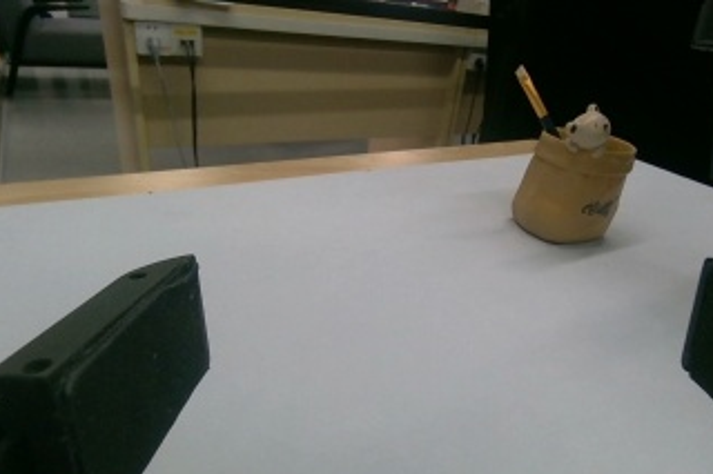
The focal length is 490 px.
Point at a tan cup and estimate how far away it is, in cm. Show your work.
Location: (567, 199)
Edge pixels: (551, 242), (585, 150)
Apparent span = sqrt((585 - 551)**2 + (242 - 150)**2) = 98 px
True span ~ 7.4 cm
Depth = focal length * true span / apparent span = 490 * 7.4 / 98 = 37.0 cm
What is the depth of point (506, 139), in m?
1.577
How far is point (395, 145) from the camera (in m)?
1.941
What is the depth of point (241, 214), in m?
0.361
